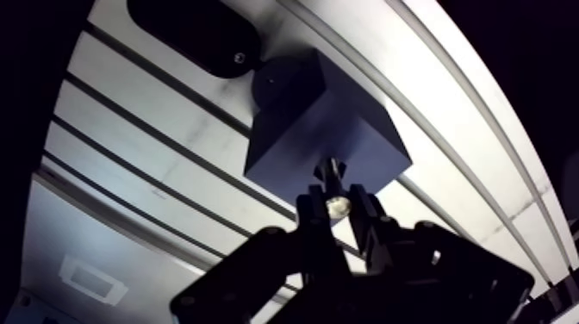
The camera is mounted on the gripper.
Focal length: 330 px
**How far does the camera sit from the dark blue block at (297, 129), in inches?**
7.0

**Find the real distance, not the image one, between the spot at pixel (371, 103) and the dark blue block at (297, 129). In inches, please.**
2.8

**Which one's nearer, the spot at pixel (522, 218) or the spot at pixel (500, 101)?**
spot at pixel (500, 101)

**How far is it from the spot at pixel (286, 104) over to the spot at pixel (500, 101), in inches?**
7.6

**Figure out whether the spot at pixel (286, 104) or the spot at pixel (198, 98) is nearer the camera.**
spot at pixel (286, 104)

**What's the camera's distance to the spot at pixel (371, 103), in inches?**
8.6

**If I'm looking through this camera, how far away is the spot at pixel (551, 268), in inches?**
15.8

